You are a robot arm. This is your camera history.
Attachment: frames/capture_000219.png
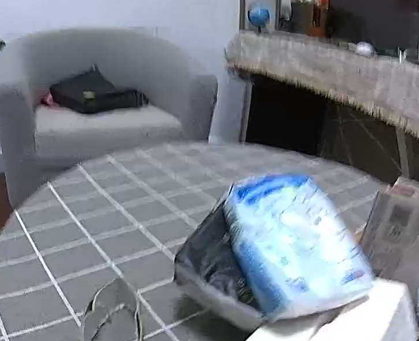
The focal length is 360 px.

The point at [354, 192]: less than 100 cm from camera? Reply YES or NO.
YES
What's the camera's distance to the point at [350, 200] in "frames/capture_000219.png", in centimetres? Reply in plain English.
38.4 cm, roughly.
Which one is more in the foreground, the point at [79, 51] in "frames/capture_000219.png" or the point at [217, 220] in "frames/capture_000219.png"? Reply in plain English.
Should be the point at [217, 220] in "frames/capture_000219.png".
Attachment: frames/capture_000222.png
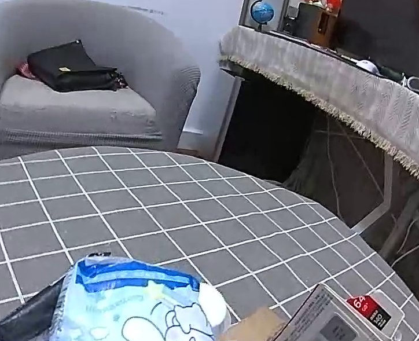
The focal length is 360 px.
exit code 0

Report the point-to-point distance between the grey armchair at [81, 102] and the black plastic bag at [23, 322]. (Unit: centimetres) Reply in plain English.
Roughly 98.1 cm.
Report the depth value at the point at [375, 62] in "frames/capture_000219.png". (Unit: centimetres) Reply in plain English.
Around 100.1 cm.
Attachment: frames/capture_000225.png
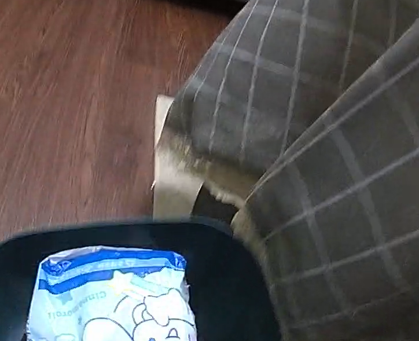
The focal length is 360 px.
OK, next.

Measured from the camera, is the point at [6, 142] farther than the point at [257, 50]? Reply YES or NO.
YES
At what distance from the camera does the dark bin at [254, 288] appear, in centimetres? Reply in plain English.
That's 27.2 cm.
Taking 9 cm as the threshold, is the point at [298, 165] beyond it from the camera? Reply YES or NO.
YES
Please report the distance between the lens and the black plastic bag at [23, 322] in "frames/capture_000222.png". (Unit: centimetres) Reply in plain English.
About 10.9 cm from the camera.
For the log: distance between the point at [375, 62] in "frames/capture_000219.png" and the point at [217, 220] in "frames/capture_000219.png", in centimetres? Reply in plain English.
My estimate is 104.4 cm.
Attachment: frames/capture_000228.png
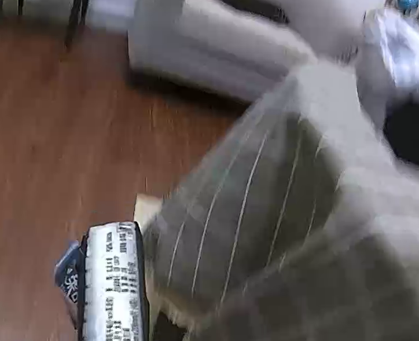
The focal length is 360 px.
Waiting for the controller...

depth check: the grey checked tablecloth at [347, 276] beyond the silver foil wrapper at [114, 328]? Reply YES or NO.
YES
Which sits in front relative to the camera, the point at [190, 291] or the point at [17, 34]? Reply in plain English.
Should be the point at [190, 291].
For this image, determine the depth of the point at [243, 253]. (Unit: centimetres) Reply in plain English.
It's 29.9 cm away.
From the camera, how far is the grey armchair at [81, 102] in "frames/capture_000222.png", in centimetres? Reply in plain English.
It's roughly 100.4 cm from the lens.
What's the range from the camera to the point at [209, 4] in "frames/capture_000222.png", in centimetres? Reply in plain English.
It's roughly 158.3 cm from the lens.
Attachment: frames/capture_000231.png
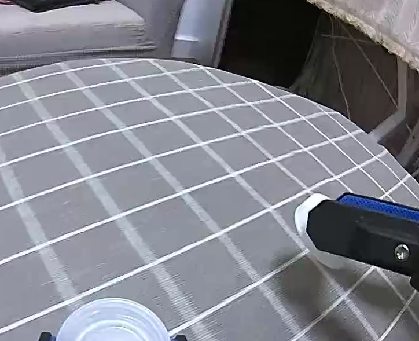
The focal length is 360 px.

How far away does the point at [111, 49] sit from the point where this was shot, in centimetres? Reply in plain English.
Looks like 93.8 cm.
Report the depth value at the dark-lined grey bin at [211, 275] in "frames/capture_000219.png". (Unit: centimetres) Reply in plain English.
16.2 cm from the camera.
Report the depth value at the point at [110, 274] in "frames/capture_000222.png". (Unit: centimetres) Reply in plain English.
Approximately 11.2 cm.
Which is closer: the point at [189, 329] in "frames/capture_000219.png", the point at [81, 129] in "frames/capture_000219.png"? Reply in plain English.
The point at [189, 329] in "frames/capture_000219.png", it seems.
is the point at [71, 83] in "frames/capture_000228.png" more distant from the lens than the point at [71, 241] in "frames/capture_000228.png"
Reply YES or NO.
YES
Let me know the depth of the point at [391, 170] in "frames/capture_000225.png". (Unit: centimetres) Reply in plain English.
That's 15.7 cm.
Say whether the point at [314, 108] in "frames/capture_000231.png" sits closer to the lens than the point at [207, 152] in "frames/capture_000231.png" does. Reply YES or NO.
NO
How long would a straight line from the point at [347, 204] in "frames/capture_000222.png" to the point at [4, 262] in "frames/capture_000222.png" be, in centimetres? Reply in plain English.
roughly 151.4 cm
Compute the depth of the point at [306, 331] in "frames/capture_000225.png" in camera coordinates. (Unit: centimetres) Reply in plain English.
Around 21.8 cm.
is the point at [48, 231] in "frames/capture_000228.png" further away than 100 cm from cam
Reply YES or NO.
NO
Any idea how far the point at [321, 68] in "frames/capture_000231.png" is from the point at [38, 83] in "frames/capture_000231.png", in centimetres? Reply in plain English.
About 154.0 cm.
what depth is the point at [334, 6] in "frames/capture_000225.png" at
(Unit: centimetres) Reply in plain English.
It's 20.5 cm away.
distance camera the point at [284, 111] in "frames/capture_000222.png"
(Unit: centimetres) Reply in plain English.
Roughly 163.4 cm from the viewpoint.
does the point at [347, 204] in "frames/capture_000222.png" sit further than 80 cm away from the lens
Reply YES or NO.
YES
